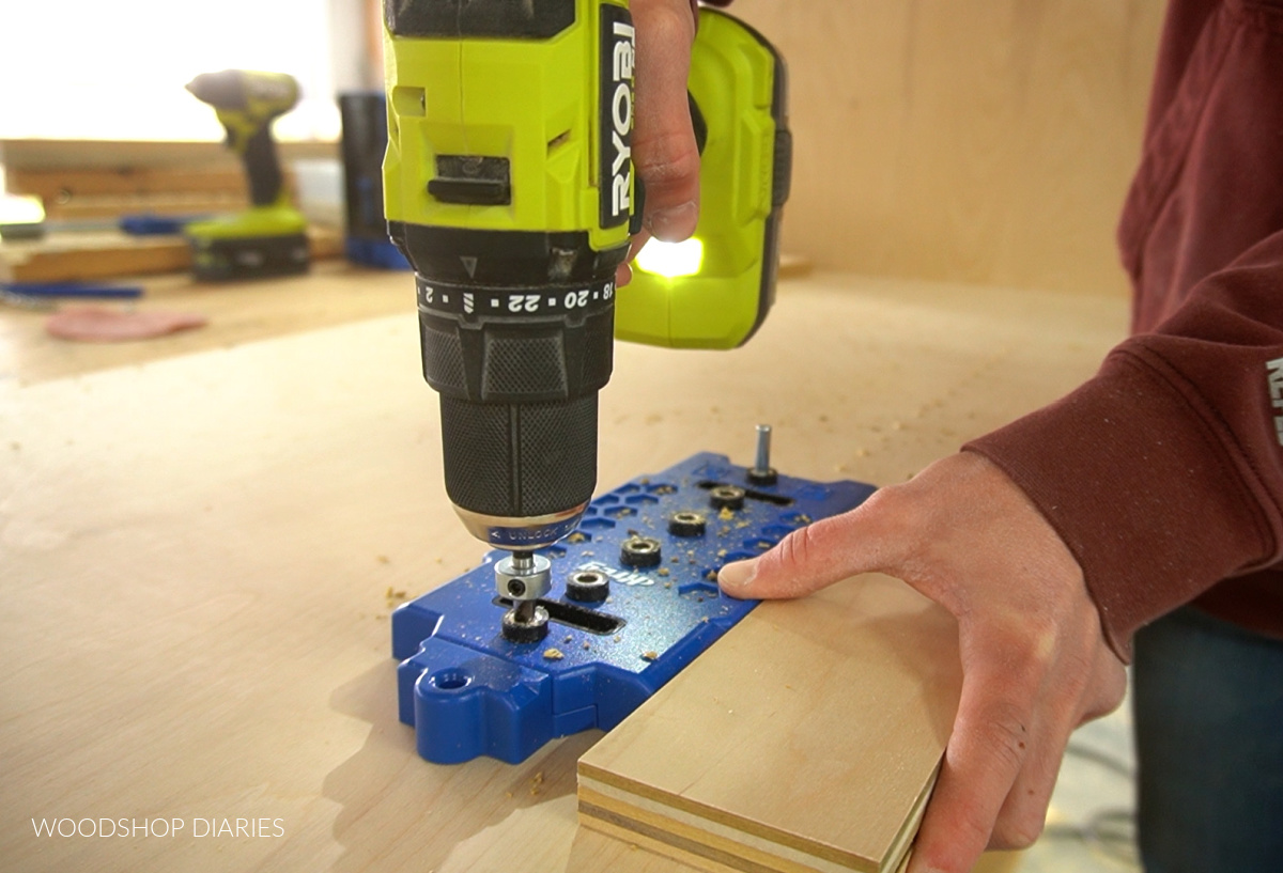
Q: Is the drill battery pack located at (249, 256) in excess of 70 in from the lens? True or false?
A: false
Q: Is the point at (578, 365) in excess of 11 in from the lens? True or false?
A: true
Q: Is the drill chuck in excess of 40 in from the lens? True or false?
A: false
